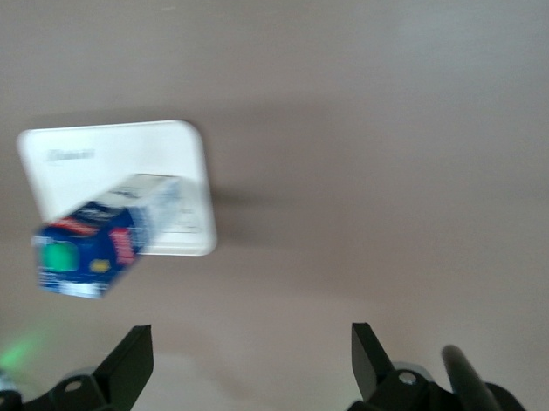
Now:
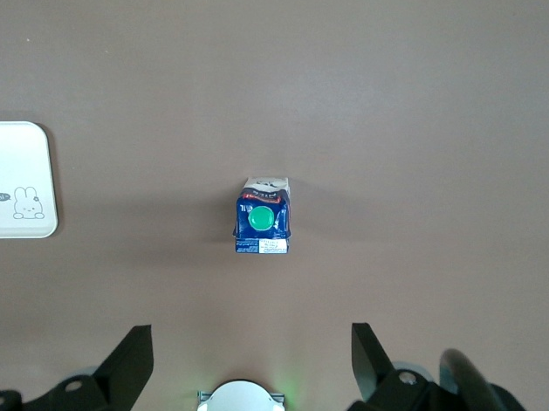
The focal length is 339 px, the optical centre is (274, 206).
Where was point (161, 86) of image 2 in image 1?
[350, 60]
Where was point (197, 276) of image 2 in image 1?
[380, 304]
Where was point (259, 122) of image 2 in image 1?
[499, 105]
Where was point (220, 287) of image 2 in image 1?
[408, 318]
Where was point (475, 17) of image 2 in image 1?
out of view
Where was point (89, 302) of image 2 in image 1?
[247, 322]
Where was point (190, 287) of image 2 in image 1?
[369, 315]
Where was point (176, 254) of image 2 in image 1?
[355, 278]
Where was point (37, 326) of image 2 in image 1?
[194, 340]
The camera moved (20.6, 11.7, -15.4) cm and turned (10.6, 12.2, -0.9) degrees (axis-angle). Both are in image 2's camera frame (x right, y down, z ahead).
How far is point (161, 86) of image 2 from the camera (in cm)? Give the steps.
Same point in image 1: (350, 60)
Lens distortion: small
With the camera's turn undone = (350, 60) rotated by (-10.6, -12.2, 0.9) degrees = (276, 133)
Disparity in x = 276 - 161 = 115 px
Pixels from centre = 276 - 274 = 2 px
Depth = (focal length * move right - pixels from centre * move ahead) / disparity = (339 * 20.6 - 2 * (-15.4)) / 115 = (6983.4 - (-30.8)) / 115 = 7014.2 / 115 = 61.0 cm
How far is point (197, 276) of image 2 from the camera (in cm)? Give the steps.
Same point in image 1: (380, 304)
Lens distortion: small
With the camera's turn undone = (380, 304) rotated by (-10.6, -12.2, 0.9) degrees = (307, 372)
Disparity in x = 307 - 197 = 110 px
Pixels from centre = 307 - 274 = 33 px
Depth = (focal length * move right - pixels from centre * move ahead) / disparity = (339 * 20.6 - 33 * (-15.4)) / 110 = (6983.4 - (-508.2)) / 110 = 7491.6 / 110 = 68.1 cm
